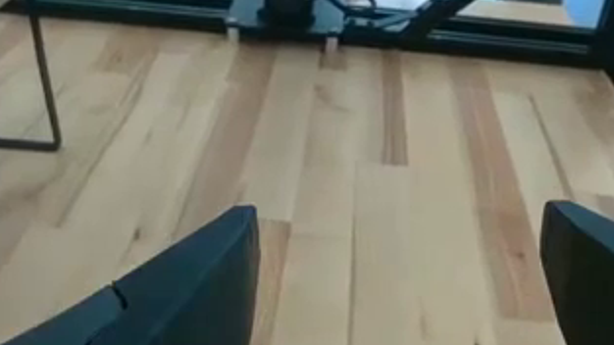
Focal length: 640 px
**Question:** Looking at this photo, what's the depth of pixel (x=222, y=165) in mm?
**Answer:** 510 mm

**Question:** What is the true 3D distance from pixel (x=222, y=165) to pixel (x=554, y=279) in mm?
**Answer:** 424 mm

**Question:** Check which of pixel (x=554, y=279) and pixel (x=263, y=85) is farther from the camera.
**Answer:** Pixel (x=263, y=85)

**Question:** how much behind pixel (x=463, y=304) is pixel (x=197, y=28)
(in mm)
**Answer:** 296 mm

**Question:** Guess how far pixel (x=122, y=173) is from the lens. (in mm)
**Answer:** 496 mm

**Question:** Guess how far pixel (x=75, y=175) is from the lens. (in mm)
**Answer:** 491 mm

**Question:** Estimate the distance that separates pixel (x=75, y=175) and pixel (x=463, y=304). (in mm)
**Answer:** 298 mm

